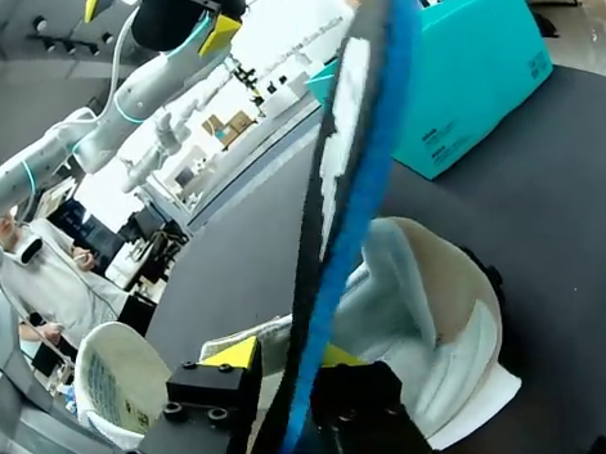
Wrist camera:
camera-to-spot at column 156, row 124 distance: 1.2 m
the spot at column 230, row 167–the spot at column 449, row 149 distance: 1.4 m
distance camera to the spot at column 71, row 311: 0.8 m
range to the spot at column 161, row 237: 2.0 m
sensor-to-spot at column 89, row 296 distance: 0.9 m
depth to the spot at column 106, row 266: 2.1 m
